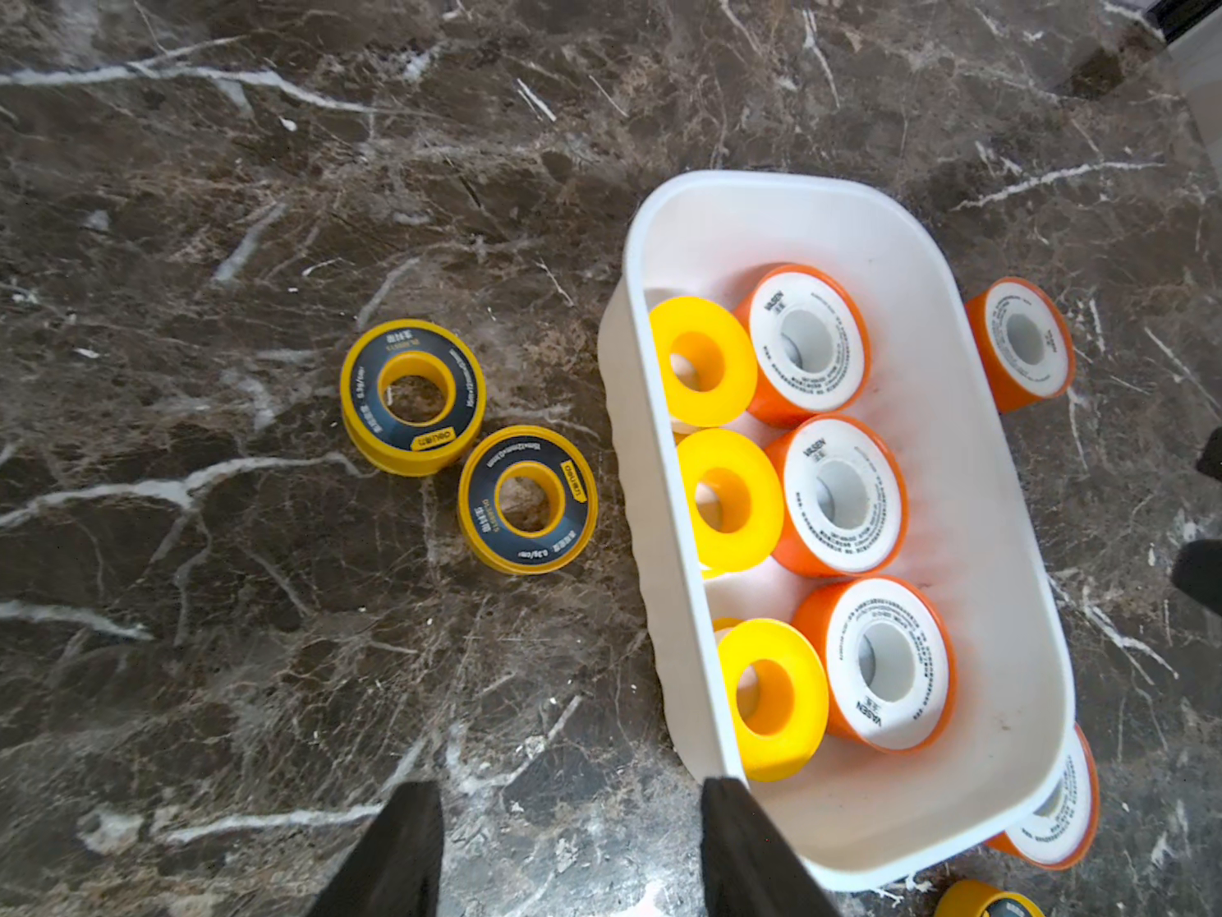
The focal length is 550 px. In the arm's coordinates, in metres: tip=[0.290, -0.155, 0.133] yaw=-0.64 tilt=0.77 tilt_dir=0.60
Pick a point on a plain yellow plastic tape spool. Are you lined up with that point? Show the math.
Plain yellow plastic tape spool: at (697, 334)
Spot straight below the gripper: (467, 716)
Offset right in the image ≈ 0.092 m
Offset up in the image ≈ 0.152 m
Image right, in the arm's axes = (cos(yaw), sin(yaw)) = (cos(-0.64), sin(-0.64)) = (0.802, -0.597)
Image up, in the arm's axes = (-sin(yaw), cos(yaw)) = (0.597, 0.802)
Move = offset right × image right + offset up × image up = 0.092 × (0.802, -0.597) + 0.152 × (0.597, 0.802) = (0.165, 0.067) m
New position = tip + move = (0.290, -0.155) + (0.165, 0.067) = (0.455, -0.088) m
Distance to move = √(0.165² + 0.067²) = 0.178 m
Lined up (within 0.02 m)? 0.178 ≥ 0.02, so no
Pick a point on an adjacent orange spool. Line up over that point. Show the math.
Adjacent orange spool: at (1020, 326)
Spot straight below the gripper: (467, 716)
Offset right in the image ≈ 0.319 m
Offset up in the image ≈ 0.199 m
Image right, in the arm's axes = (cos(yaw), sin(yaw)) = (cos(-0.64), sin(-0.64)) = (0.802, -0.597)
Image up, in the arm's axes = (-sin(yaw), cos(yaw)) = (0.597, 0.802)
Move = offset right × image right + offset up × image up = 0.319 × (0.802, -0.597) + 0.199 × (0.597, 0.802) = (0.375, -0.031) m
New position = tip + move = (0.290, -0.155) + (0.375, -0.031) = (0.665, -0.186) m
Distance to move = √(0.375² + (-0.031)²) = 0.376 m
Lined up already (within 0.02 m)? 0.376 ≥ 0.02, so no
